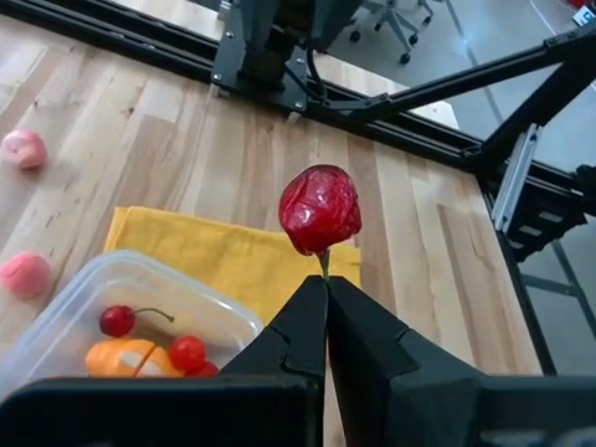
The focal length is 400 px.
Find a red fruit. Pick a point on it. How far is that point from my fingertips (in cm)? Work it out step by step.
Where the fingertips would meet: pixel (332, 297), depth ~ 11.0 cm
Red fruit: pixel (186, 349), depth ~ 28.0 cm
Ahead = object depth - fingertip depth = 28.0 - 11.0 = 17.0 cm
Right of the fingertips ~ -8.6 cm
Down from the fingertips ~ 6.6 cm
Distance = sqrt(ahead**2 + right**2 + down**2) = sqrt(17.0**2 + (-8.6)**2 + 6.6**2) = 20.2 cm
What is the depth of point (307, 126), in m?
0.549
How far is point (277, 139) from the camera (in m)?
0.509
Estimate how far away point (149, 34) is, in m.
0.527
